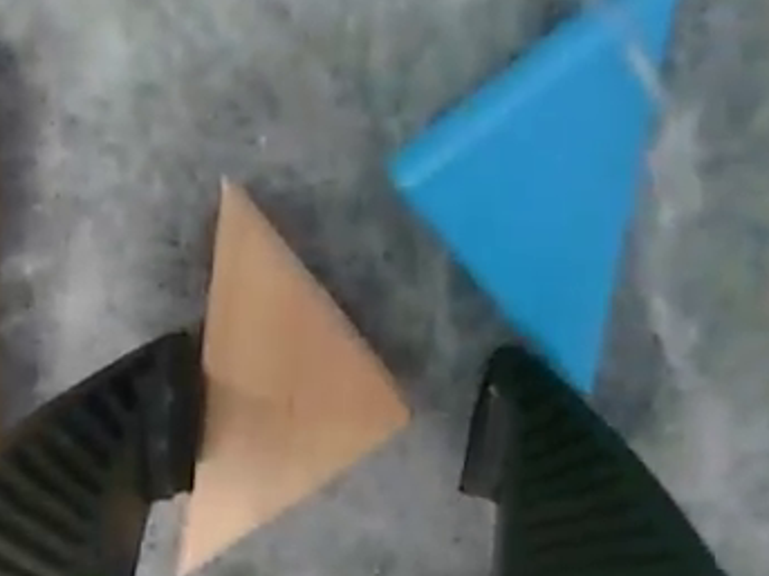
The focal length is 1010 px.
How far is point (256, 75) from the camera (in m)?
0.110
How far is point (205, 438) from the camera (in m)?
0.123
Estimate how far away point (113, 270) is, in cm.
11.8
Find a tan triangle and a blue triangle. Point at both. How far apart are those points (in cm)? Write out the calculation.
Tan triangle: pixel (283, 379), depth ≈ 12.0 cm
Blue triangle: pixel (552, 169), depth ≈ 10.5 cm
Gap across the image ≈ 3.6 cm
Depth gap = 12.0 − 10.5 = 1.5 cm
Distance = √(gap across the image² + depth gap²) = √(3.6² + 1.5²) = 3.9 cm
